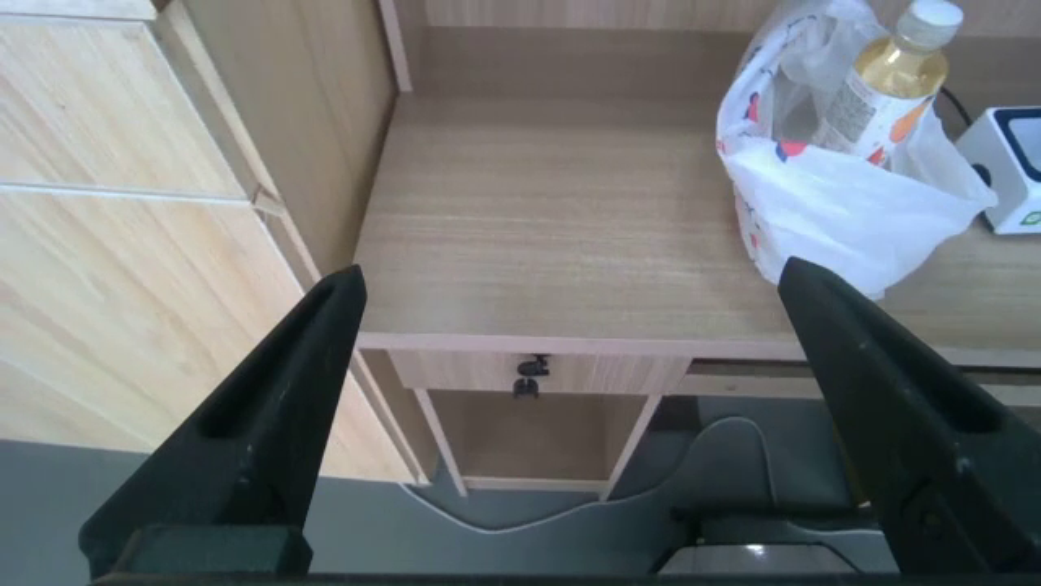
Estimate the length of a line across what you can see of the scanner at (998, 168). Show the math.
True size ≈ 12.3 cm
Edges: (998, 108), (998, 235)
Size in the image = 235 - 108 = 127 px
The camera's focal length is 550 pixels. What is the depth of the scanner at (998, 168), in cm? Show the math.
Distance = focal length * true size / size in the image = 550 * 12.3 / 127 = 53.3 cm
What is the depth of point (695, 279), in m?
0.49
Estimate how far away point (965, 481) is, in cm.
7.4
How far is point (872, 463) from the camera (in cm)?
9.6
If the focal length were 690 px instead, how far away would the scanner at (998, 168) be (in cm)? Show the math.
Distance = focal length * true size / size in the image = 690 * 12.3 / 127 = 66.8 cm
